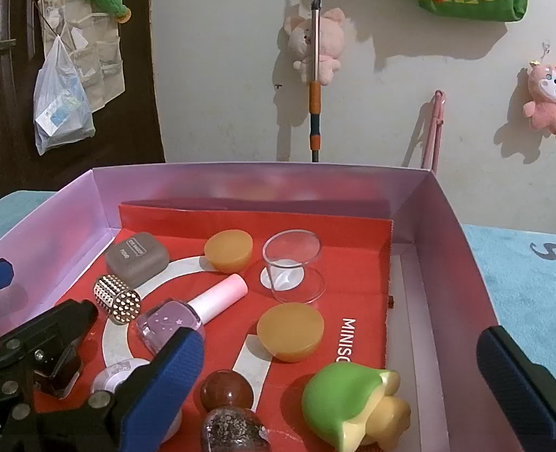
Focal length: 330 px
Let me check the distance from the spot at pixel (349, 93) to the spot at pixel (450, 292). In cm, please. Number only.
97.9

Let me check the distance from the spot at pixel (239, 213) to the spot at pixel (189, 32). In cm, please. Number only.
109.7

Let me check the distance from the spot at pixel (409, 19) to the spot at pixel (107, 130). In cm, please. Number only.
104.6

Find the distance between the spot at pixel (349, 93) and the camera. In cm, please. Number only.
100.5

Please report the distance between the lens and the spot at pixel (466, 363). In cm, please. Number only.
11.9

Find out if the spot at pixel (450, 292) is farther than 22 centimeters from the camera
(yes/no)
no

